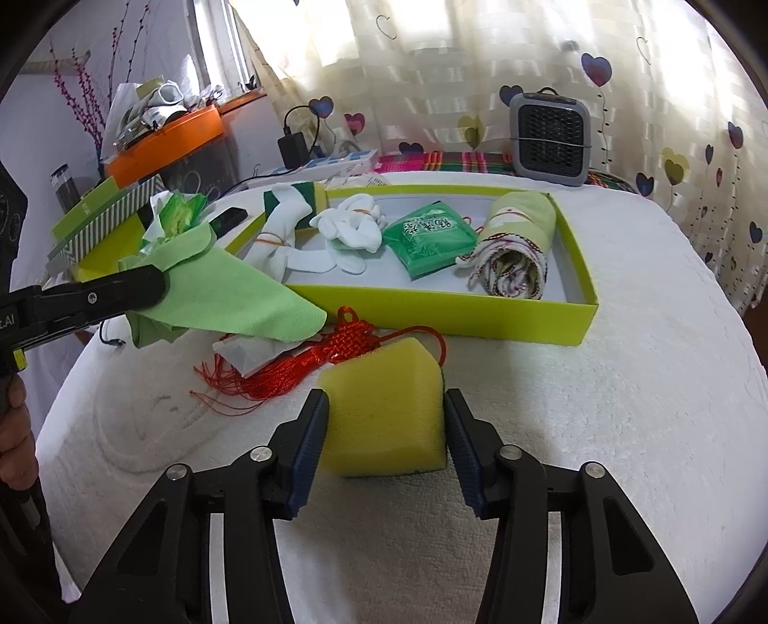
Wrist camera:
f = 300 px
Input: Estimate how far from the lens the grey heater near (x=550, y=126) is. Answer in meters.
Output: 0.270
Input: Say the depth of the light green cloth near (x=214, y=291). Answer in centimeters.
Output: 11.7
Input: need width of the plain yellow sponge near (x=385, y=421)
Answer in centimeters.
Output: 4.3
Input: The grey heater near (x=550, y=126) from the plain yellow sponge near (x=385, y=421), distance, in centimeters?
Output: 39.5
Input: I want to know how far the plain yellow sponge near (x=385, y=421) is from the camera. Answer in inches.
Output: 3.9
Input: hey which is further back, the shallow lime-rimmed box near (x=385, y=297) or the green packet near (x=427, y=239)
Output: green packet
